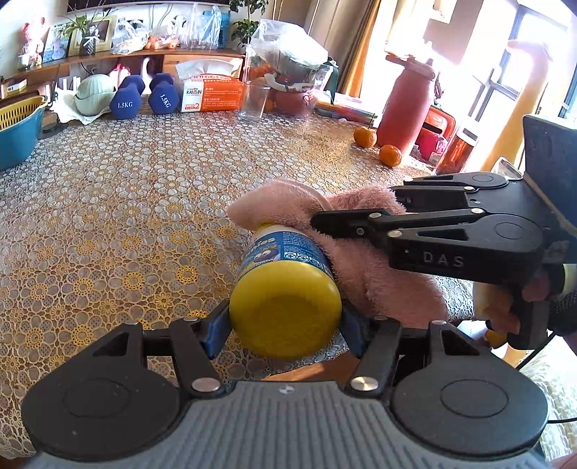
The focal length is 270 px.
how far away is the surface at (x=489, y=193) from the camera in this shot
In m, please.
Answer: 0.138
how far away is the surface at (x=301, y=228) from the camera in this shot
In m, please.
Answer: 0.176
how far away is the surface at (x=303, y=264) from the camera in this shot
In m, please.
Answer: 0.123
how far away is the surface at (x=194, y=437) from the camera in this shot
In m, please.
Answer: 0.041
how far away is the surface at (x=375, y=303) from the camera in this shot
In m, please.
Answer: 0.153
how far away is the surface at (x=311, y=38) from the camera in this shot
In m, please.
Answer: 0.504
